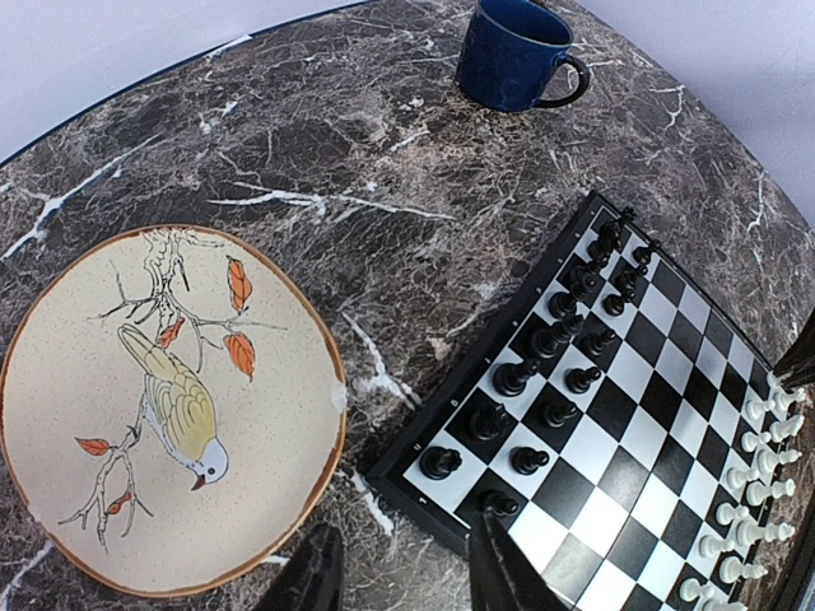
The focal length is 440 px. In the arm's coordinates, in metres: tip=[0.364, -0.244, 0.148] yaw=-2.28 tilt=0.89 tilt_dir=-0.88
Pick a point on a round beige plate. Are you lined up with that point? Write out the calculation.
Round beige plate: pixel (173, 381)
Spot straight below the gripper: (356, 521)
Gap right in the image ≈ -0.102 m
Gap up in the image ≈ 0.068 m
Image right, in the arm's axes = (cos(yaw), sin(yaw)) = (cos(-2.28), sin(-2.28)) = (-0.651, -0.759)
Image up, in the arm's axes = (-sin(yaw), cos(yaw)) = (0.759, -0.651)
Move = gap right × image right + gap up × image up = -0.102 × (-0.651, -0.759) + 0.068 × (0.759, -0.651) = (0.118, 0.033) m
Goal = tip + move = (0.364, -0.244) + (0.118, 0.033) = (0.482, -0.211) m
Distance to move = √(0.118² + 0.033²) = 0.123 m
Lined up (within 0.02 m)? 0.123 ≥ 0.02, so no
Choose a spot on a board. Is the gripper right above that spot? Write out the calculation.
Board: pixel (609, 522)
Spot straight below the gripper: (356, 521)
Gap right in the image ≈ 0.145 m
Gap up in the image ≈ -0.012 m
Image right, in the arm's axes = (cos(yaw), sin(yaw)) = (cos(-2.28), sin(-2.28)) = (-0.651, -0.759)
Image up, in the arm's axes = (-sin(yaw), cos(yaw)) = (0.759, -0.651)
Move = gap right × image right + gap up × image up = 0.145 × (-0.651, -0.759) + (-0.012) × (0.759, -0.651) = (-0.104, -0.102) m
Goal = tip + move = (0.364, -0.244) + (-0.104, -0.102) = (0.260, -0.346) m
Distance to move = √((-0.104)² + (-0.102)²) = 0.146 m
Lined up (within 0.02 m)? 0.146 ≥ 0.02, so no
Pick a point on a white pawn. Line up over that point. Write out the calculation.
White pawn: pixel (751, 439)
Spot straight below the gripper: (356, 521)
Gap right in the image ≈ 0.291 m
Gap up in the image ≈ 0.022 m
Image right, in the arm's axes = (cos(yaw), sin(yaw)) = (cos(-2.28), sin(-2.28)) = (-0.651, -0.759)
Image up, in the arm's axes = (-sin(yaw), cos(yaw)) = (0.759, -0.651)
Move = gap right × image right + gap up × image up = 0.291 × (-0.651, -0.759) + 0.022 × (0.759, -0.651) = (-0.173, -0.235) m
Goal = tip + move = (0.364, -0.244) + (-0.173, -0.235) = (0.191, -0.479) m
Distance to move = √((-0.173)² + (-0.235)²) = 0.292 m
Lined up before moving (within 0.02 m)? 0.292 ≥ 0.02, so no
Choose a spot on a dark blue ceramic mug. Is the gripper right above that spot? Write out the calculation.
Dark blue ceramic mug: pixel (516, 41)
Spot straight below the gripper: (356, 521)
Gap right in the image ≈ 0.105 m
Gap up in the image ≈ 0.322 m
Image right, in the arm's axes = (cos(yaw), sin(yaw)) = (cos(-2.28), sin(-2.28)) = (-0.651, -0.759)
Image up, in the arm's axes = (-sin(yaw), cos(yaw)) = (0.759, -0.651)
Move = gap right × image right + gap up × image up = 0.105 × (-0.651, -0.759) + 0.322 × (0.759, -0.651) = (0.176, -0.289) m
Goal = tip + move = (0.364, -0.244) + (0.176, -0.289) = (0.540, -0.533) m
Distance to move = √(0.176² + (-0.289)²) = 0.338 m
Lined up (within 0.02 m)? 0.338 ≥ 0.02, so no
